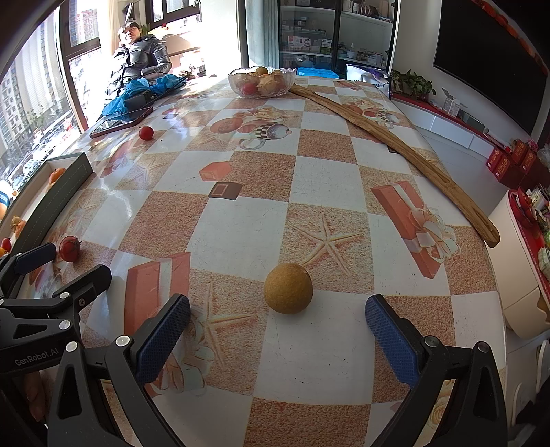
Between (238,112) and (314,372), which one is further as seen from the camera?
(238,112)

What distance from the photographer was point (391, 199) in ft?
0.54

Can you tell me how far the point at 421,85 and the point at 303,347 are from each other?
7.267ft

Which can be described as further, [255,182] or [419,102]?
[419,102]

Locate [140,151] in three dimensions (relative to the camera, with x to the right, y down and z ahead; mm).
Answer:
(-179, -110, 220)

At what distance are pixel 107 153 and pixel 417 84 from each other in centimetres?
217.6

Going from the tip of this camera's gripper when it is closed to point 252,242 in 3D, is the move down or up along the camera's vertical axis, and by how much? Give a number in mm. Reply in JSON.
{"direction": "up", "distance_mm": 32}

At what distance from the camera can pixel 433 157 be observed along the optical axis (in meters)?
0.21

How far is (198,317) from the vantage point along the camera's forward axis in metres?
0.11

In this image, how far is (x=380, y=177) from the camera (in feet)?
0.59

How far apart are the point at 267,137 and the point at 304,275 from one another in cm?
17.9

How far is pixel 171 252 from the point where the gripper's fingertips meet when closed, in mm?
78

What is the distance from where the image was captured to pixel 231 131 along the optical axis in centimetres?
23.4

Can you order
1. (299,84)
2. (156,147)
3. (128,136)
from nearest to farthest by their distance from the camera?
(156,147) < (128,136) < (299,84)

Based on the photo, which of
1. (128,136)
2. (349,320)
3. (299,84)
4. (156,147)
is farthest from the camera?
(299,84)

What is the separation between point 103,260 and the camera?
0.416ft

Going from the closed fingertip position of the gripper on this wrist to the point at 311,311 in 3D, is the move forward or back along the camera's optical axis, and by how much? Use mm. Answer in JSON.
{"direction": "back", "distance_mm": 18}

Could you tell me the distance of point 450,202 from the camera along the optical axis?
0.16 m

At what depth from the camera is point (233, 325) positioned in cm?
10.6

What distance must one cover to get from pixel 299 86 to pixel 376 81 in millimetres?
1306

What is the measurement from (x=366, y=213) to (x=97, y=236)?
233mm

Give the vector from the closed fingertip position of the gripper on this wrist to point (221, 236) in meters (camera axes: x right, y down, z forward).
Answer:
(-0.039, -0.036, 0.012)

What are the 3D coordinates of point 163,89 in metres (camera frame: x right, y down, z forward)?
(-0.278, -0.357, 0.373)

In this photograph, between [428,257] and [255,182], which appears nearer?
[428,257]

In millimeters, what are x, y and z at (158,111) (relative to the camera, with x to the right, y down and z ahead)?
(-229, -239, 313)

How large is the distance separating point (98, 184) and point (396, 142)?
1.193 feet

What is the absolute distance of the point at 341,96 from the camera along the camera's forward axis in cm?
33.7
